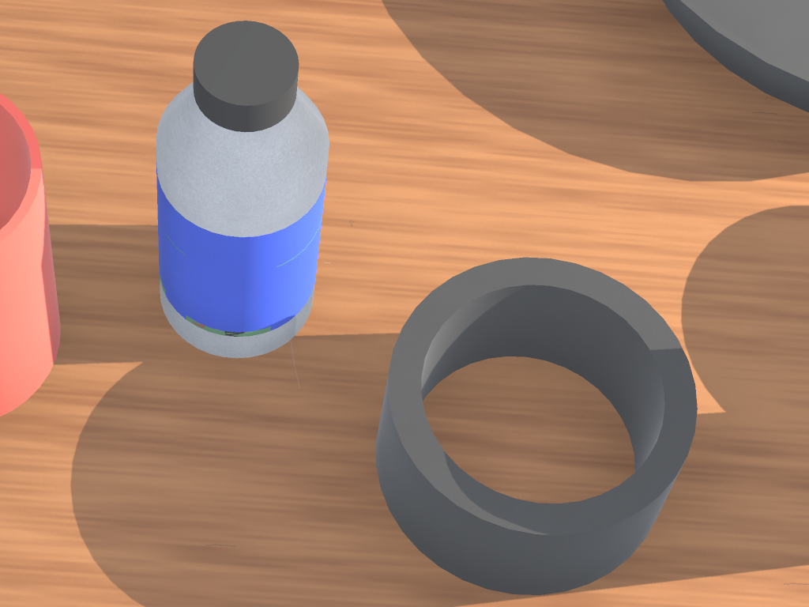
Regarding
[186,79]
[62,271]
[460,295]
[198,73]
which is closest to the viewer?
[198,73]

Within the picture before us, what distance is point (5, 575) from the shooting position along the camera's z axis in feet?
2.046

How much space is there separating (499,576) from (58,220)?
19.8cm

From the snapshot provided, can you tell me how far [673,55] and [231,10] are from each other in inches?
6.52

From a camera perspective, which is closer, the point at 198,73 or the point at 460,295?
the point at 198,73

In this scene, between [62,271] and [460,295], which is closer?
[460,295]

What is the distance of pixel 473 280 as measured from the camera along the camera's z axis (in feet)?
2.088

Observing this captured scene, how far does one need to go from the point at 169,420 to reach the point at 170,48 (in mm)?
151

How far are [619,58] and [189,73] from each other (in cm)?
16.0

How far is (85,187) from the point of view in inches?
27.44

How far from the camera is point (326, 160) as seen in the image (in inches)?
23.77

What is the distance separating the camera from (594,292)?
2.094ft

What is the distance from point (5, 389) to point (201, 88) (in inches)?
5.22

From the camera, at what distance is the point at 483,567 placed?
0.624 m

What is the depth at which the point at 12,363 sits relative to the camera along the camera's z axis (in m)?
0.628

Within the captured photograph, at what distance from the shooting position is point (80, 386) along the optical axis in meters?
0.659

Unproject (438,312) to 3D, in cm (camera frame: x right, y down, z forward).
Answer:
(1.1, 0.3, 62.9)

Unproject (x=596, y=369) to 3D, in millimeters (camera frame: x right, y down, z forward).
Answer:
(64, 22, 668)

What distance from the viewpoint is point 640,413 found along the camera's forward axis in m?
0.653

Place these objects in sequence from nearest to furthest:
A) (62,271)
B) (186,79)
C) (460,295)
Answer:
1. (460,295)
2. (62,271)
3. (186,79)

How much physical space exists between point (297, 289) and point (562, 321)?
87 mm

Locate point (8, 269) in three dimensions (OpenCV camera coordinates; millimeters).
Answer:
(-115, -10, 583)
